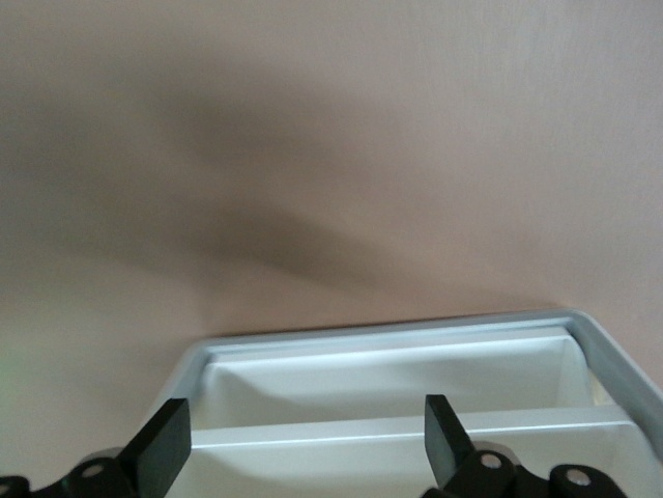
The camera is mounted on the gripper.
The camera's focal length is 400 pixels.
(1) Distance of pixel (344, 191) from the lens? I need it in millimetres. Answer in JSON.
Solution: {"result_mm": 246}
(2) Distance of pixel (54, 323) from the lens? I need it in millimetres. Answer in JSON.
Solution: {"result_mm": 312}
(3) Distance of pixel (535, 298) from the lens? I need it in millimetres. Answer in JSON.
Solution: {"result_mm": 269}
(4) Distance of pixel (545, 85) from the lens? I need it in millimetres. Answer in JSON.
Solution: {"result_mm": 211}
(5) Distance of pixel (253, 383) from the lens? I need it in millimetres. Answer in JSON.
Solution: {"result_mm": 285}
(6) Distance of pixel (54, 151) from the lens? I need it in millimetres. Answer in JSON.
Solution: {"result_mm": 248}
